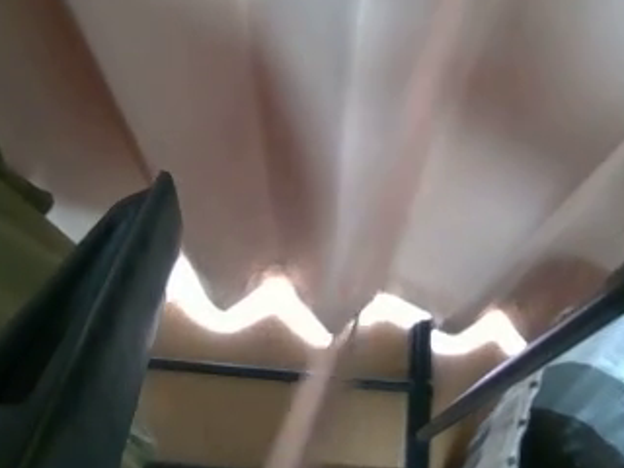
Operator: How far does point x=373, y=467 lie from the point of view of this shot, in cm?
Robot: 101.1
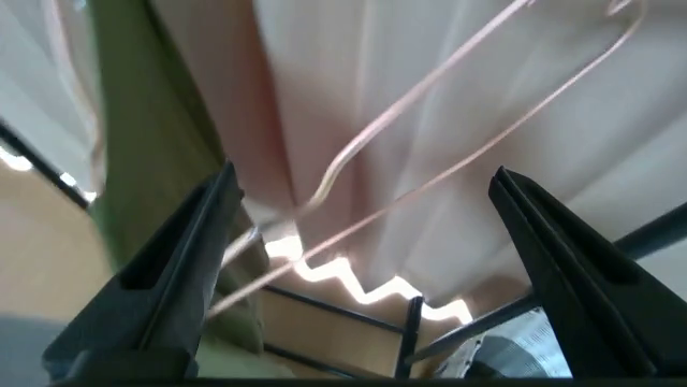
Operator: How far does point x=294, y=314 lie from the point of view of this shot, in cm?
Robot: 103.1
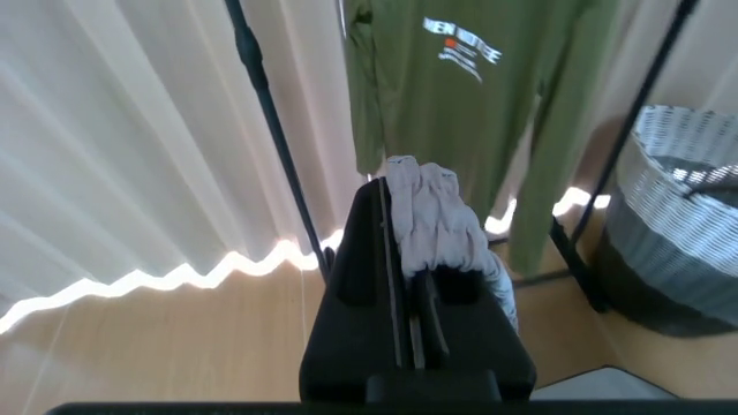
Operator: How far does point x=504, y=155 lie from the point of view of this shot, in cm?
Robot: 66.3
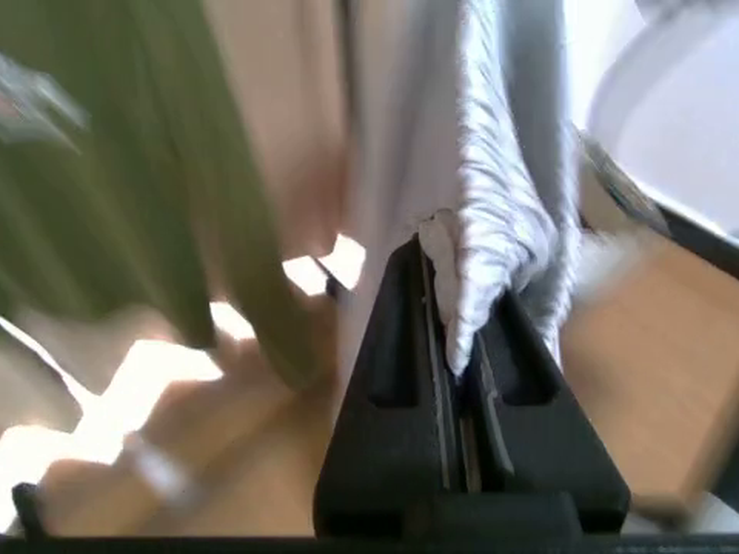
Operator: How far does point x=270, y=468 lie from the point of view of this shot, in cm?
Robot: 97.7
